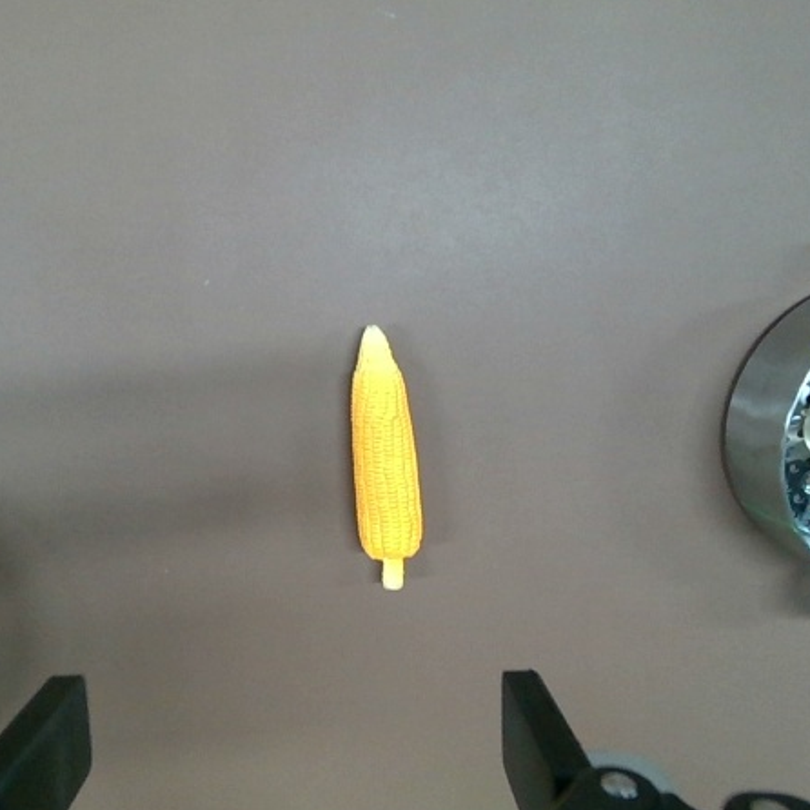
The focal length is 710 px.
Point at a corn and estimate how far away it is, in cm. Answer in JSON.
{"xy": [389, 522], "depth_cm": 54.3}
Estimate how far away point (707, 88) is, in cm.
51.0
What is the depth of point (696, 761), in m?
0.628
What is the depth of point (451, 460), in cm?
57.1
